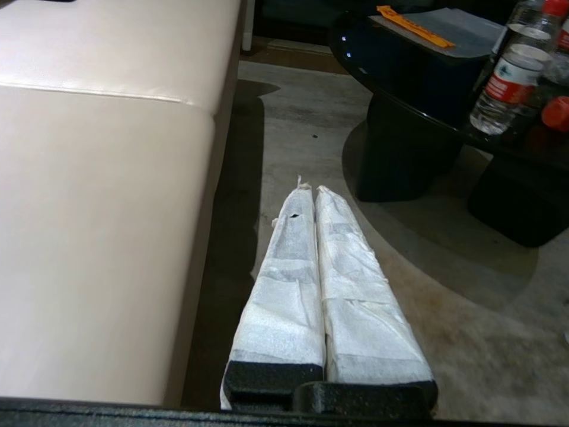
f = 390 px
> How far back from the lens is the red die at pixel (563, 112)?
The depth is 72.1 cm.
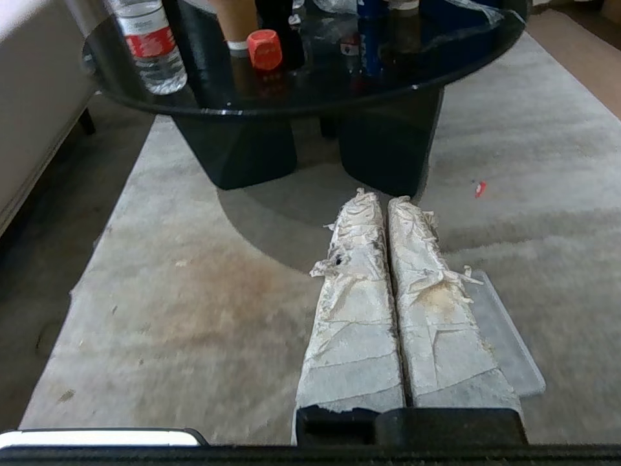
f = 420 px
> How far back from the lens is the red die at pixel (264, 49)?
The depth is 69.0 cm.
